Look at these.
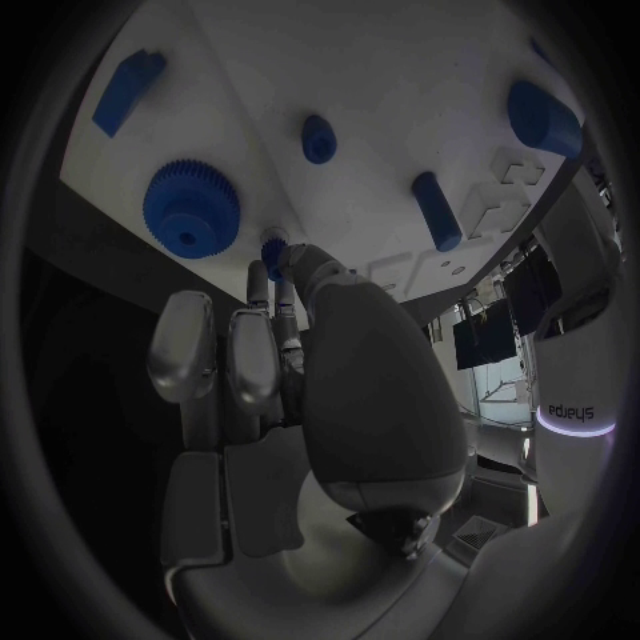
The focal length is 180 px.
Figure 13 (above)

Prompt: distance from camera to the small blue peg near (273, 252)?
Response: approximately 13.0 centimetres

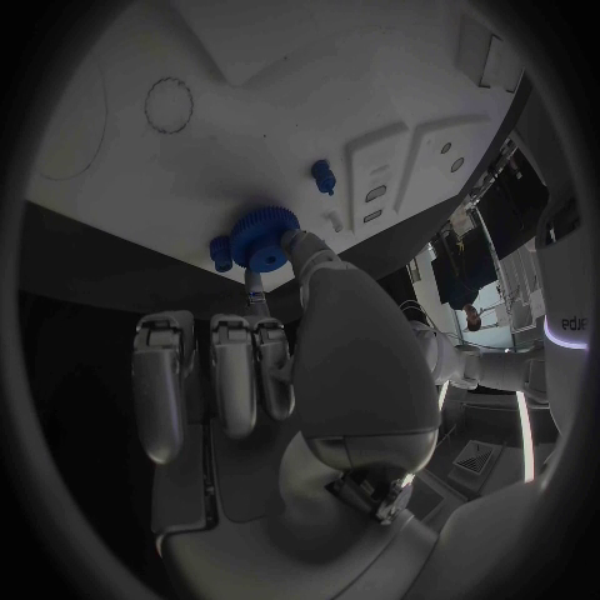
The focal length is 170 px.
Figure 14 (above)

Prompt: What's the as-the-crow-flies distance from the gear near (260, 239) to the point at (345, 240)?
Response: approximately 14.4 centimetres

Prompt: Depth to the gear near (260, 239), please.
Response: approximately 12.8 centimetres

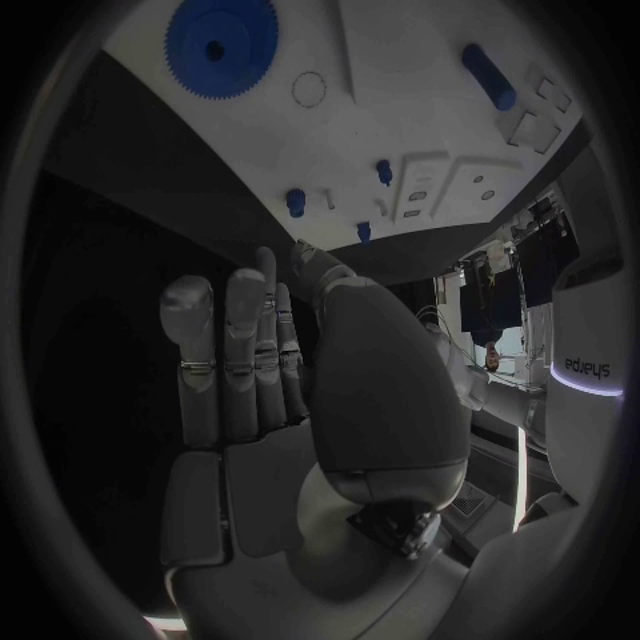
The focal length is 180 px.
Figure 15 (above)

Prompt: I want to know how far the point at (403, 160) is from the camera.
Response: approximately 14.2 centimetres

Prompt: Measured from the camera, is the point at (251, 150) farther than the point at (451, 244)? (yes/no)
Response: no

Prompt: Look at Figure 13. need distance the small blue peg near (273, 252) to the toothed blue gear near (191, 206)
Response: approximately 6.7 centimetres

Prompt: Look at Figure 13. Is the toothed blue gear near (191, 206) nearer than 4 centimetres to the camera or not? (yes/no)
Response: no

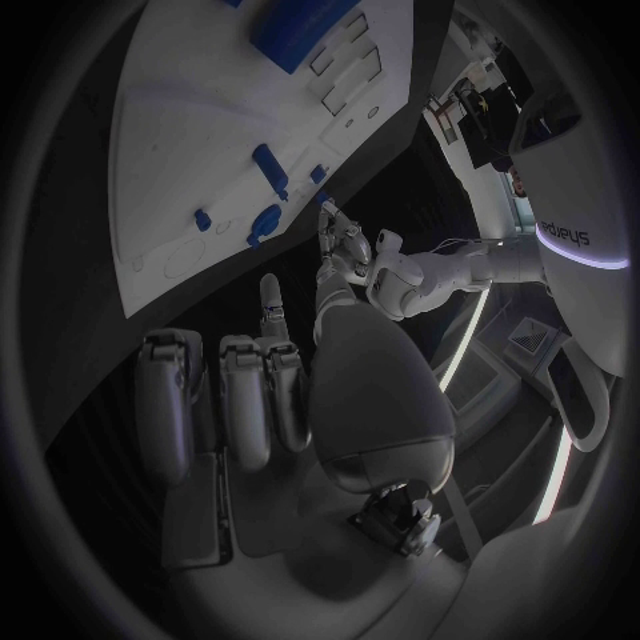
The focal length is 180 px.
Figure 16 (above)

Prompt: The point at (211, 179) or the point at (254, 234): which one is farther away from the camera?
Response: the point at (254, 234)

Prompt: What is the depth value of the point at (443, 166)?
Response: approximately 117.4 centimetres

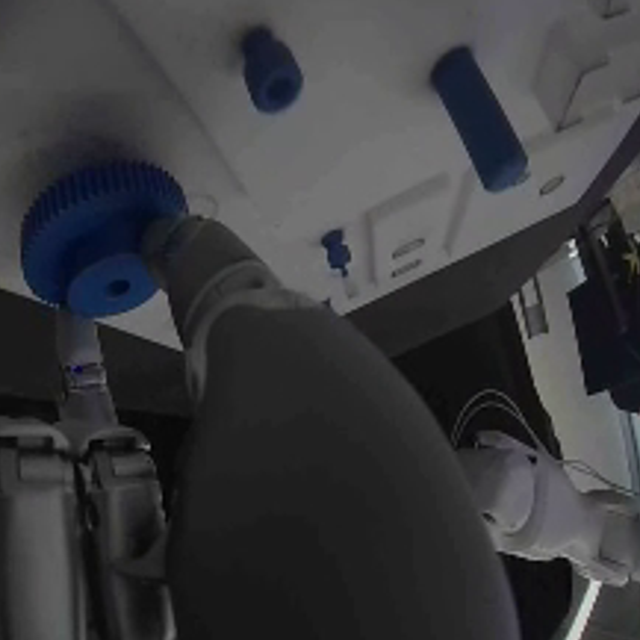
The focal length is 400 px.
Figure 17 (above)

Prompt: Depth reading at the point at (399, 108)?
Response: approximately 14.3 centimetres

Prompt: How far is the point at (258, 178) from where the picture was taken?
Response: approximately 14.4 centimetres

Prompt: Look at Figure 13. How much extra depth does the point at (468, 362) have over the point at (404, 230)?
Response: approximately 102.0 centimetres

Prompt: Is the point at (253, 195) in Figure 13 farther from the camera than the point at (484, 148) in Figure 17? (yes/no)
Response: no

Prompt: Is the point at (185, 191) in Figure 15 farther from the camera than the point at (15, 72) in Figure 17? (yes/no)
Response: yes

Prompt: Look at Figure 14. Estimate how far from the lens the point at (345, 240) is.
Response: approximately 22.9 centimetres

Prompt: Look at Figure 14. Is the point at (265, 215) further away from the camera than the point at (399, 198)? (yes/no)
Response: no

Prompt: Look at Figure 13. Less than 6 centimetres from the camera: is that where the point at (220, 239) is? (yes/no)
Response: no

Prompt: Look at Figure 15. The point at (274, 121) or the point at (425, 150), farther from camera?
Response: the point at (425, 150)

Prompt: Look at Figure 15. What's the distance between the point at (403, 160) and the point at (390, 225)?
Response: approximately 13.1 centimetres

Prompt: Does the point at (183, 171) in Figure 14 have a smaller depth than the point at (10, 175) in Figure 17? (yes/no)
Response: yes

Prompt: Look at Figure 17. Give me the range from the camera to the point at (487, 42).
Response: approximately 12.8 centimetres

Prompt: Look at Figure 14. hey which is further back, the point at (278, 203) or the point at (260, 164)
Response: the point at (278, 203)

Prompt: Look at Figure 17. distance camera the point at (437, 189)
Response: approximately 22.8 centimetres

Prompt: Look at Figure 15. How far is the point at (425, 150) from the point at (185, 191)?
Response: approximately 24.4 centimetres

